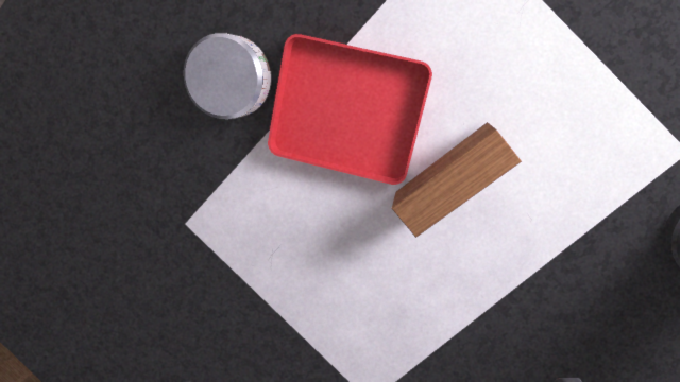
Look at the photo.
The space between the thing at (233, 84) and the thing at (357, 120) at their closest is 1.3 cm.
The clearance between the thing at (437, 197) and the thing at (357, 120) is 0.7 cm.
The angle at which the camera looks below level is 73 degrees.
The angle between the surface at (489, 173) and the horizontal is 0 degrees.
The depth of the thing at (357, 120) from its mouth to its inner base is 1.8 cm.
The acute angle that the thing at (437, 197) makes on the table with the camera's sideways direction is 40 degrees.
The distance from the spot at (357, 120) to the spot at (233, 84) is 13.1 cm.
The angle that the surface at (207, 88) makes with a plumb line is 90 degrees.
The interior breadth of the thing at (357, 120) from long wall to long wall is 12.0 cm.
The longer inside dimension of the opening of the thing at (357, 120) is 14.4 cm.
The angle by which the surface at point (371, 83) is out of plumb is 90 degrees.
